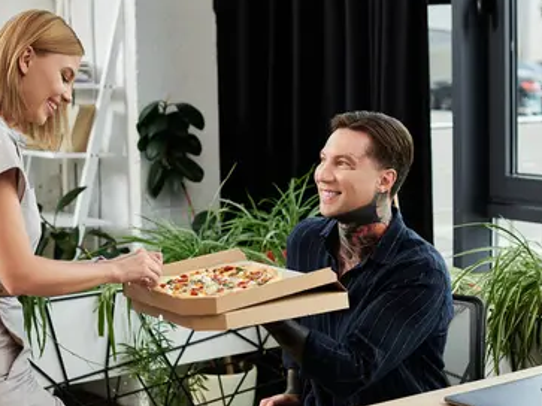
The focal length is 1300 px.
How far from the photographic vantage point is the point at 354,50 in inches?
186

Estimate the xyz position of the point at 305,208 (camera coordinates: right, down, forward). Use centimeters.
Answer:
(12, 2, 461)

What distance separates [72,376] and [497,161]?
167 centimetres

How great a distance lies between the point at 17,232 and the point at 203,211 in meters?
3.09

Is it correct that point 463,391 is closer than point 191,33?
Yes

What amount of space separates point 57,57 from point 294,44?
2479 millimetres

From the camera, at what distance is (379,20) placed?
461 cm

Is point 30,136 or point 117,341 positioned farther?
point 117,341

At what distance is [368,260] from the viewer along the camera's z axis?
2942 millimetres

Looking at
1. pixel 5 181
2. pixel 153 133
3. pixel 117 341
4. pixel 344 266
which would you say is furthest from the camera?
pixel 153 133

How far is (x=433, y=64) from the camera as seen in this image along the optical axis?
190 inches

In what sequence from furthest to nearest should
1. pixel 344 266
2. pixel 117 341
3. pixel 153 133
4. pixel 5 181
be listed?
pixel 153 133, pixel 117 341, pixel 344 266, pixel 5 181

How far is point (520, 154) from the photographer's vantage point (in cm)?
459

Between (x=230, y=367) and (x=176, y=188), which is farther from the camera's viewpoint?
(x=176, y=188)

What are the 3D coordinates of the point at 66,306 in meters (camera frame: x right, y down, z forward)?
(-0.64, 0.32, 4.04)

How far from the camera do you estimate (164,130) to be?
5332mm

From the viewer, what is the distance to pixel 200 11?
557cm

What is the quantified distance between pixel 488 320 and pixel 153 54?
2.28 meters

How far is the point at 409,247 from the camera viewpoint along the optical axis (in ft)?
9.63

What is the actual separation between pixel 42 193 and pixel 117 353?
187 centimetres

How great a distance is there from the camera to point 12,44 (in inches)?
99.0

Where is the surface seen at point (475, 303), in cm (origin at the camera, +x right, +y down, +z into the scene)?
(48, 24, 308)

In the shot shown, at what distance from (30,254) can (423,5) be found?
7.95 ft
